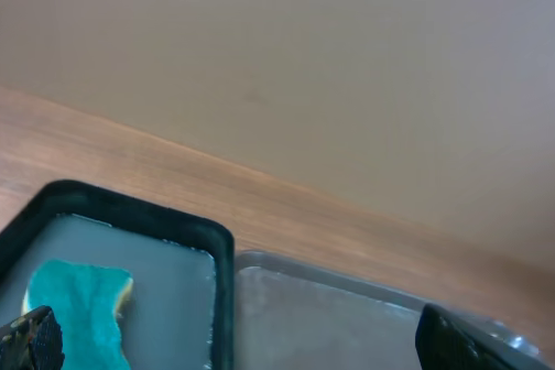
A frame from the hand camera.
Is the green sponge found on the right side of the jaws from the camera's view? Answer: no
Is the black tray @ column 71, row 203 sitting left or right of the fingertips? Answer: left
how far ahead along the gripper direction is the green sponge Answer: 13cm
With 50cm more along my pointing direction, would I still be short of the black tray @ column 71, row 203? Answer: no
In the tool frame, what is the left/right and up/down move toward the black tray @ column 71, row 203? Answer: left: 17cm; down: 9cm
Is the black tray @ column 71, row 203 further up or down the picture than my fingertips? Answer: up
